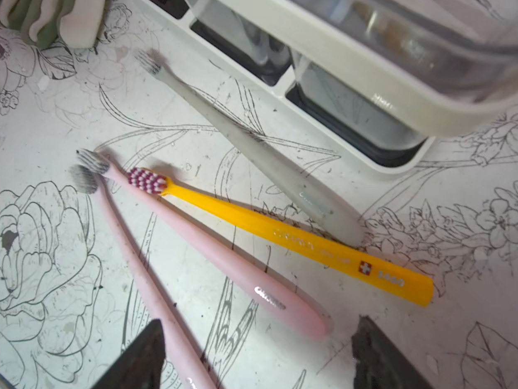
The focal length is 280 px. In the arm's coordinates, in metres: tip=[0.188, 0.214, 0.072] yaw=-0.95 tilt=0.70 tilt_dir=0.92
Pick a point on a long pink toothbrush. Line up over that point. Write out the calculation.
Long pink toothbrush: at (280, 301)
Spot straight below the gripper: (286, 300)
Offset right in the image: about -0.003 m
Offset up in the image: about 0.000 m
Image right, in the arm's axes = (cos(yaw), sin(yaw)) = (cos(-0.95), sin(-0.95)) = (0.582, -0.813)
Image up, in the arm's axes = (-sin(yaw), cos(yaw)) = (0.813, 0.582)
Move = offset right * image right + offset up * image up = -0.003 * (0.582, -0.813) + 0.000 * (0.813, 0.582) = (-0.002, 0.002) m
New position = tip + move = (0.188, 0.214) + (-0.002, 0.002) = (0.186, 0.216) m
Distance to move = sqrt((-0.002)^2 + 0.002^2) = 0.003 m
Lined up to begin with (within 0.02 m)? 0.003 < 0.02, so yes
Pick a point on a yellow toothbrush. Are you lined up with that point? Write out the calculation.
Yellow toothbrush: at (377, 272)
Spot straight below the gripper: (286, 300)
Offset right in the image: about 0.047 m
Offset up in the image: about 0.016 m
Image right, in the arm's axes = (cos(yaw), sin(yaw)) = (cos(-0.95), sin(-0.95)) = (0.582, -0.813)
Image up, in the arm's axes = (-sin(yaw), cos(yaw)) = (0.813, 0.582)
Move = offset right * image right + offset up * image up = 0.047 * (0.582, -0.813) + 0.016 * (0.813, 0.582) = (0.040, -0.029) m
New position = tip + move = (0.188, 0.214) + (0.040, -0.029) = (0.228, 0.185) m
Distance to move = sqrt(0.040^2 + (-0.029)^2) = 0.049 m
Lined up (within 0.02 m)? 0.049 >= 0.02, so no
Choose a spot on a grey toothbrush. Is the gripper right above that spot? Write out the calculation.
Grey toothbrush: at (322, 208)
Spot straight below the gripper: (286, 300)
Offset right in the image: about 0.020 m
Offset up in the image: about 0.046 m
Image right, in the arm's axes = (cos(yaw), sin(yaw)) = (cos(-0.95), sin(-0.95)) = (0.582, -0.813)
Image up, in the arm's axes = (-sin(yaw), cos(yaw)) = (0.813, 0.582)
Move = offset right * image right + offset up * image up = 0.020 * (0.582, -0.813) + 0.046 * (0.813, 0.582) = (0.049, 0.011) m
New position = tip + move = (0.188, 0.214) + (0.049, 0.011) = (0.237, 0.225) m
Distance to move = sqrt(0.049^2 + 0.011^2) = 0.050 m
Lined up (within 0.02 m)? 0.050 >= 0.02, so no
